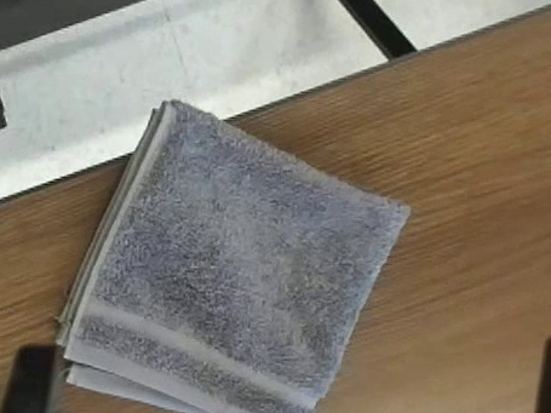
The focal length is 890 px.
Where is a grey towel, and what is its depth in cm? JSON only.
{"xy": [242, 242], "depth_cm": 55.6}
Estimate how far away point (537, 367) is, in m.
0.642
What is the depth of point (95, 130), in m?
1.224
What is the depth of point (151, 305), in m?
0.553
